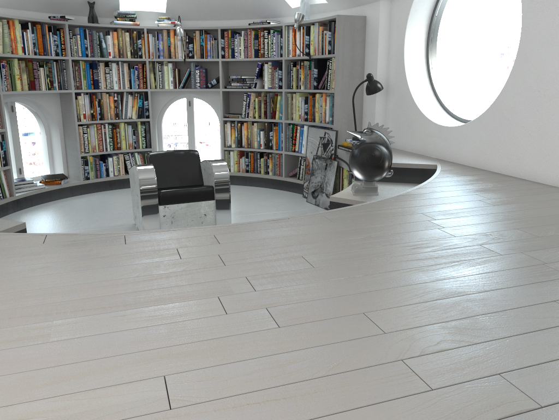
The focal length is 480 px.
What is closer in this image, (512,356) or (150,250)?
(512,356)

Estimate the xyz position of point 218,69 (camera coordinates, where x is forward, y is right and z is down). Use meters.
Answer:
(6.59, -0.84, -1.71)

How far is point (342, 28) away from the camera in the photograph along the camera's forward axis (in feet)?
16.7

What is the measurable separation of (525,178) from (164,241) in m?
2.66

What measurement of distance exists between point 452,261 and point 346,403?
1.01 m

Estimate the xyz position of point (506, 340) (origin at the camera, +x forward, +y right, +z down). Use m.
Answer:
(1.34, 0.63, 0.40)

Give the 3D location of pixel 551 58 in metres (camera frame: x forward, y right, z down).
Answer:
(3.21, 1.80, -0.91)

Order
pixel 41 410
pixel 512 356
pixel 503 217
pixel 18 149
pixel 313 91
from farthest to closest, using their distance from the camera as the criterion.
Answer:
pixel 18 149 → pixel 313 91 → pixel 503 217 → pixel 512 356 → pixel 41 410

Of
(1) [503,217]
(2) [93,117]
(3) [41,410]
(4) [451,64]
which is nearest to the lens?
(3) [41,410]

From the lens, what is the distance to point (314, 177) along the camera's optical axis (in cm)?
558

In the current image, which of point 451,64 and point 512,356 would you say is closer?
point 512,356

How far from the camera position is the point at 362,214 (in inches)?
102

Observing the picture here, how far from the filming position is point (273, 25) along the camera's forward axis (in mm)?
5882

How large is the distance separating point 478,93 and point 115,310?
22.6 meters

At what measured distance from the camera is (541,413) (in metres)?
1.04

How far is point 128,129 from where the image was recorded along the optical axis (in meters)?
6.30

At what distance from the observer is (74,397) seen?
1100mm

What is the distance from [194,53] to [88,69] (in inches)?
52.4

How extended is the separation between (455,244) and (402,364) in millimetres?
1022

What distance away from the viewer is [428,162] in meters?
4.20

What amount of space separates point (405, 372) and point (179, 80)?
587cm

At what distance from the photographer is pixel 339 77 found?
205 inches
